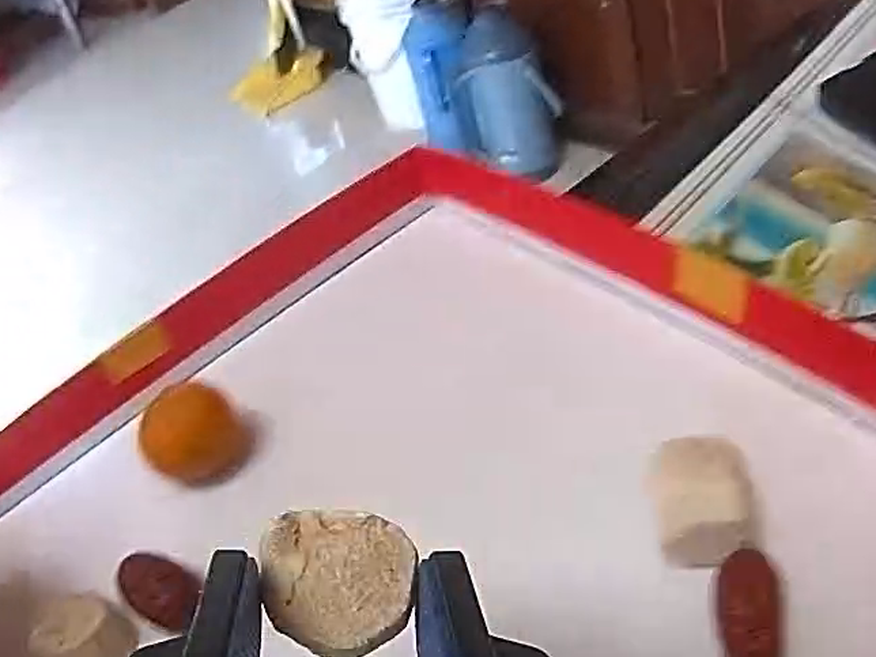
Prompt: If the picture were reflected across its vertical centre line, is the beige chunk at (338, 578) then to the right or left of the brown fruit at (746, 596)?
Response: right

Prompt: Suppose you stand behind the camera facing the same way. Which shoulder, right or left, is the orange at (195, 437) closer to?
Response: left

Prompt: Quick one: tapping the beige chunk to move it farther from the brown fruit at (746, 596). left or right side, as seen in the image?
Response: right

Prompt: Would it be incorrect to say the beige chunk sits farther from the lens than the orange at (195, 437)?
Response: yes

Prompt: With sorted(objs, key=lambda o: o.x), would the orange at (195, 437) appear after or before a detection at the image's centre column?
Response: before

